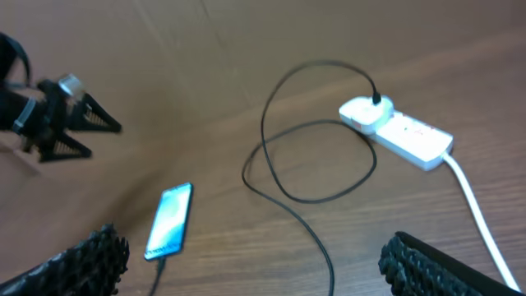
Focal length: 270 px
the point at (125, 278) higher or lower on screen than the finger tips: lower
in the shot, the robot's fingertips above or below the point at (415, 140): below
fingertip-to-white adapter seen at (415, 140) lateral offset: 236 mm right
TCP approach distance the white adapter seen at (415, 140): 306 mm
